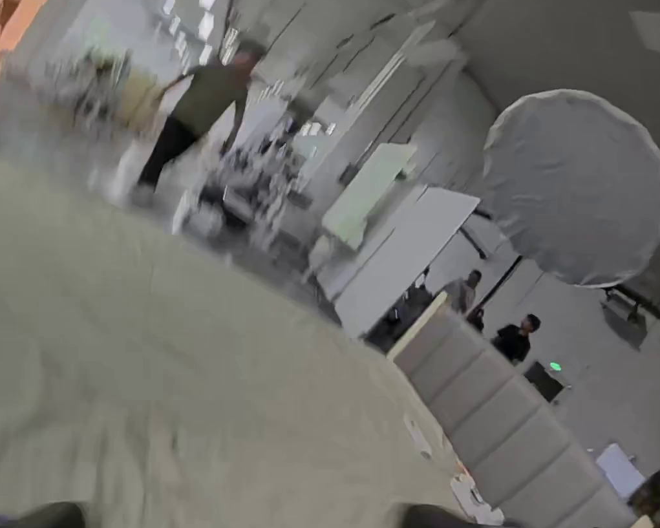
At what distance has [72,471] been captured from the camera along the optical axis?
220mm

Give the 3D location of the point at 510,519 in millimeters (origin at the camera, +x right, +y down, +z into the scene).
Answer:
(590, 703, 845)

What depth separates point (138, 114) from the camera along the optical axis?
19.708 ft

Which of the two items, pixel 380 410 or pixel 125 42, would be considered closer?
pixel 380 410

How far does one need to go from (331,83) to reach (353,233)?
15.267 ft

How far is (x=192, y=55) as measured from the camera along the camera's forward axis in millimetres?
6336

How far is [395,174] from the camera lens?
438.9 cm

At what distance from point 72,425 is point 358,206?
14.286ft

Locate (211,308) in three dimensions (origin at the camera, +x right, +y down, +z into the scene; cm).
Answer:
(-24.7, 9.0, 73.9)

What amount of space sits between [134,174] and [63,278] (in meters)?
3.880

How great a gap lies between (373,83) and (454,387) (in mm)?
6149

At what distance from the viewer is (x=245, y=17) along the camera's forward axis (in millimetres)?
6524

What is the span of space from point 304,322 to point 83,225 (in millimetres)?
703

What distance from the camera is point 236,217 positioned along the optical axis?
4.089 m

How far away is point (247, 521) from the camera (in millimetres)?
318

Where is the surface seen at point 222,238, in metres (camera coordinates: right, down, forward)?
(-1.076, -0.282, 3.631)

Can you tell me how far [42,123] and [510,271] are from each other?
4.697 meters

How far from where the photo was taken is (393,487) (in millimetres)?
629

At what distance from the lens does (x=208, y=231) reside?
3.235 meters

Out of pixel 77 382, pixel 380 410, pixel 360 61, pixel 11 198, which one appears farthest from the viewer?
pixel 360 61

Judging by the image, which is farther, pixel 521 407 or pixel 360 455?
pixel 521 407

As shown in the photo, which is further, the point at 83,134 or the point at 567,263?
the point at 83,134

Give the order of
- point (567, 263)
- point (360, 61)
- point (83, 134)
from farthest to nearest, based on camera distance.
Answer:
1. point (360, 61)
2. point (83, 134)
3. point (567, 263)
